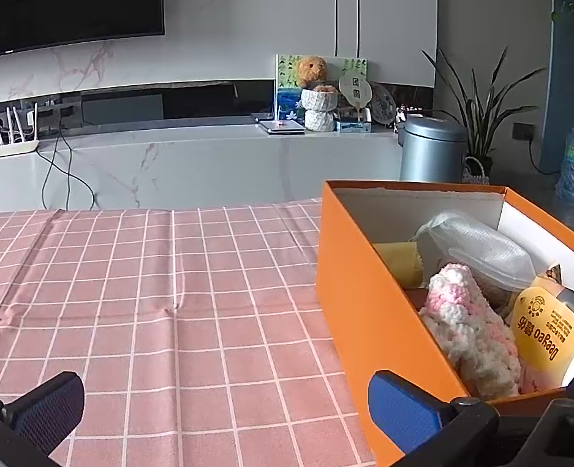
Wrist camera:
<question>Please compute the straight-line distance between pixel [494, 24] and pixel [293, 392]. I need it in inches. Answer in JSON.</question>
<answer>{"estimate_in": 85.0}</answer>
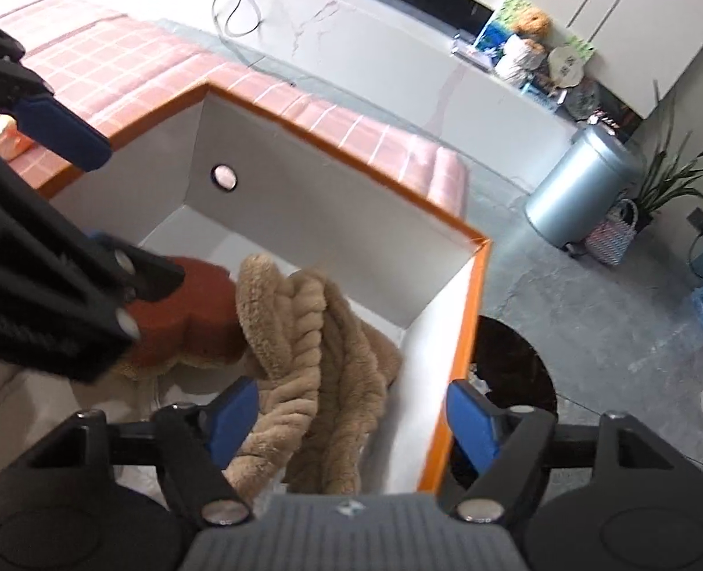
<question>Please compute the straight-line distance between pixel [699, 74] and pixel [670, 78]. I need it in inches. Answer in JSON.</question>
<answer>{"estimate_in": 5.8}</answer>
